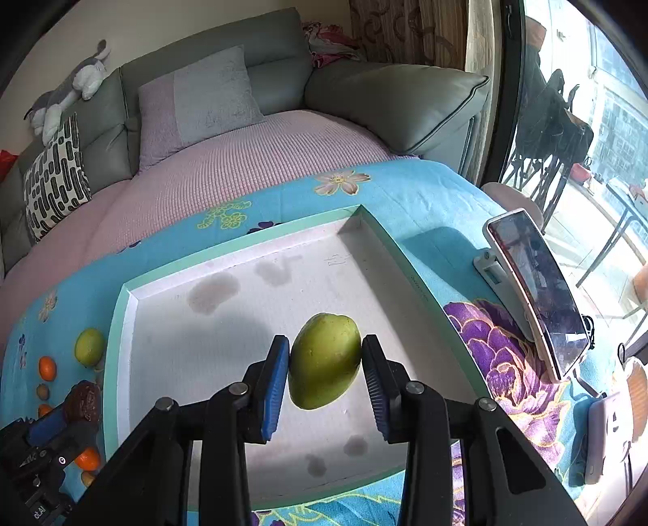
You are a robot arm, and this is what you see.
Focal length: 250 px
**Out of the tray at (122, 324) and the mango at (324, 360), which one is the farther away?**
The tray

**If I'm looking through this camera, how far away is pixel (320, 197) in inches? Roughly is fine.**
13 inches

**Tell me the distance from the viewpoint to pixel (468, 138). Measure in inches. Roughly is fine.**
17 inches

